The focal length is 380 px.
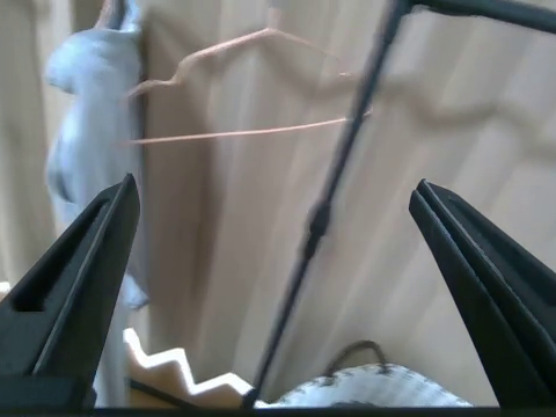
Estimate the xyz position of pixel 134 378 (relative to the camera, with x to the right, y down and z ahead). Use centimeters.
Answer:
(-40.3, 48.0, 103.3)

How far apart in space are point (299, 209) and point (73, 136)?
455 millimetres

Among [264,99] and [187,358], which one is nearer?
[264,99]

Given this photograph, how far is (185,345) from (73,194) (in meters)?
0.83

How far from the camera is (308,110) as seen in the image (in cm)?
66.0

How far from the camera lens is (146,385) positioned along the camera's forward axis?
3.331 feet

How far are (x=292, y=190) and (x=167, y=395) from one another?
2.258 feet

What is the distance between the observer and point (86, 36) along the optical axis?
439 millimetres

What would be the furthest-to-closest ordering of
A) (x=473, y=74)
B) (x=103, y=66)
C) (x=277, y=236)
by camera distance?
(x=277, y=236), (x=473, y=74), (x=103, y=66)

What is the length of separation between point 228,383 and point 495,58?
1009mm

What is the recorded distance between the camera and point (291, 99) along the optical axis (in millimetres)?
661

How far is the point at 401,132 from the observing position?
0.66 meters

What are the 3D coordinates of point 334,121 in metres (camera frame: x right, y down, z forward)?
(0.094, -0.147, 0.647)

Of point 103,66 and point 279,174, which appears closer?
point 103,66

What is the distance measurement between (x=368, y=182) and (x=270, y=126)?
0.21 m

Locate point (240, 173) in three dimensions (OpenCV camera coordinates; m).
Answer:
(-0.077, -0.071, 0.770)

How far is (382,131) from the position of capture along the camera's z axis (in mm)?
671

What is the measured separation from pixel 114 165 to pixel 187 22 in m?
0.28

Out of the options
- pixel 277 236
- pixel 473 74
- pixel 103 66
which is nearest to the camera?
pixel 103 66

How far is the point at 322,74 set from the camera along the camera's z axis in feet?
2.04

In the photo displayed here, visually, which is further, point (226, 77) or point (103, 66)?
point (226, 77)

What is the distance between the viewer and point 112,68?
43.8cm

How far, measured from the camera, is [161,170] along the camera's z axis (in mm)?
750
